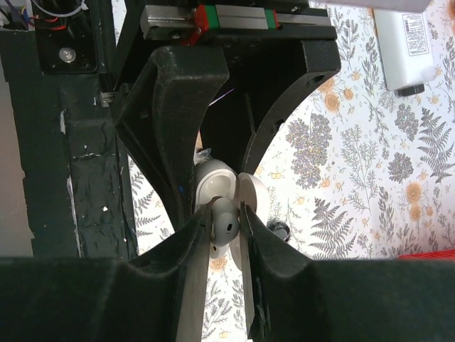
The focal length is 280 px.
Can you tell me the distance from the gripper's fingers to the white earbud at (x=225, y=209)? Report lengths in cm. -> 0.9 cm
